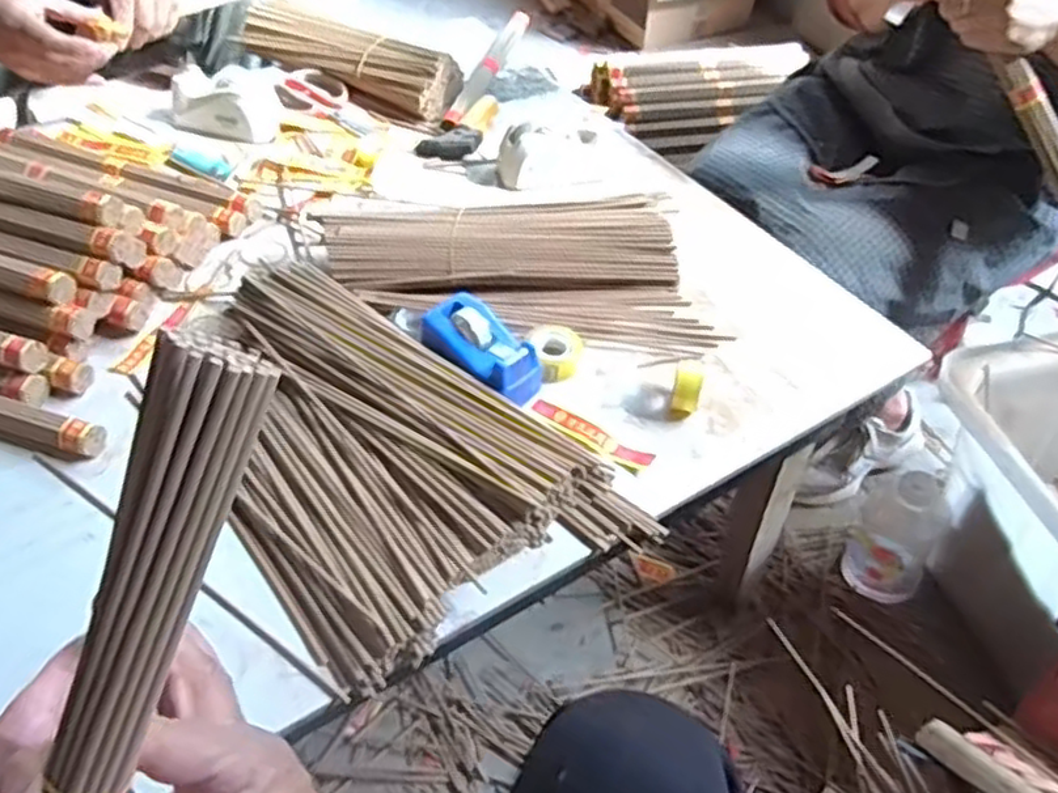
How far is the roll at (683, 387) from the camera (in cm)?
67.1
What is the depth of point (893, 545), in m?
0.963
